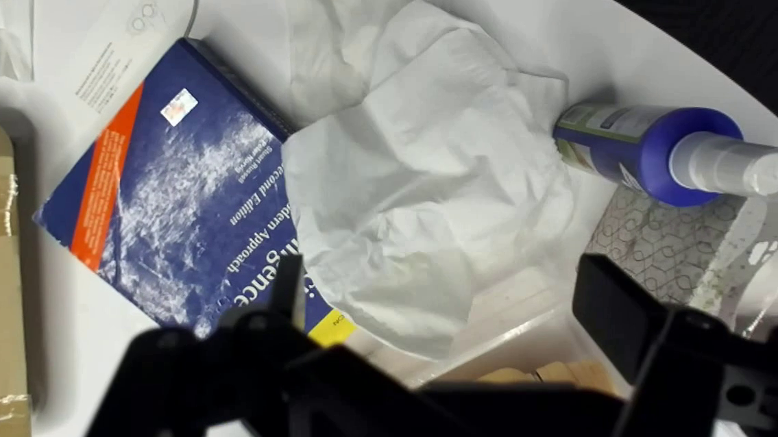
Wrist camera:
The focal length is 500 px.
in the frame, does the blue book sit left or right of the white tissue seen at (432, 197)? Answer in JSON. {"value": "left"}
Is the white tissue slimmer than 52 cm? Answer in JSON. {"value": true}
